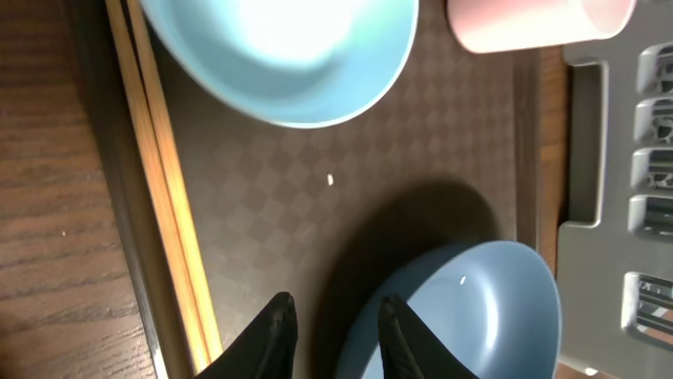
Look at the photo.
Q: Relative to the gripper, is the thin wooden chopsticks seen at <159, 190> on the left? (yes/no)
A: yes
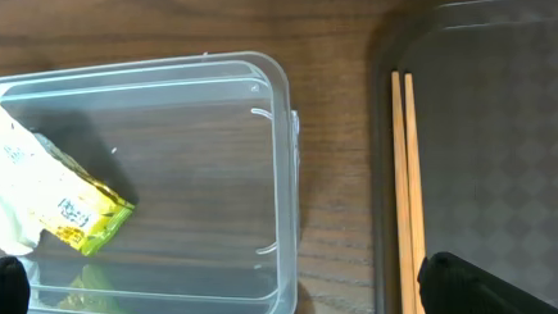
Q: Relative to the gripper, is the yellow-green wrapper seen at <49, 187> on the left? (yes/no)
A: yes
